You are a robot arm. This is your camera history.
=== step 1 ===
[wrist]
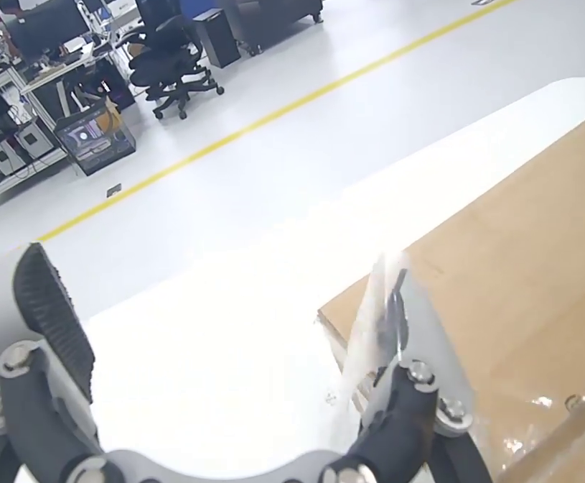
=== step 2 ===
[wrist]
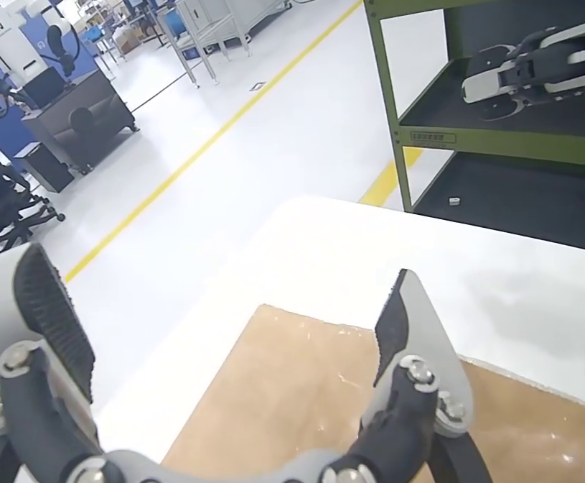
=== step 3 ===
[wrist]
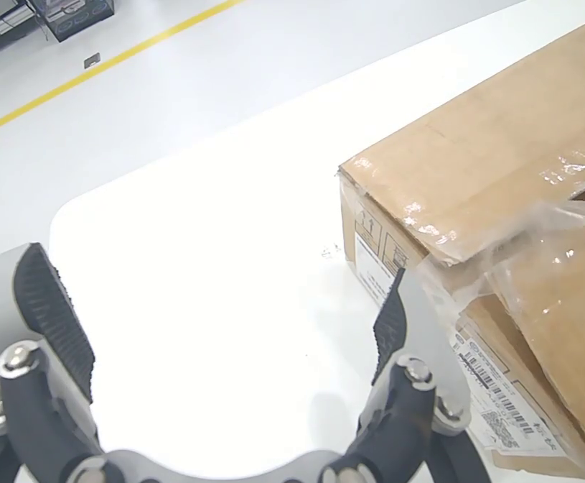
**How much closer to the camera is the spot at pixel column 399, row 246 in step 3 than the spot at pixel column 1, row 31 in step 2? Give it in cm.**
230 centimetres

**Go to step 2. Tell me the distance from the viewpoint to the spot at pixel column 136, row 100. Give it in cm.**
419 centimetres

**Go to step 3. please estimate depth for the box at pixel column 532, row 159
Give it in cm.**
26 centimetres

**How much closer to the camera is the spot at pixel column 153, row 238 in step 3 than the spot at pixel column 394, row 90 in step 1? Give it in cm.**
159 centimetres

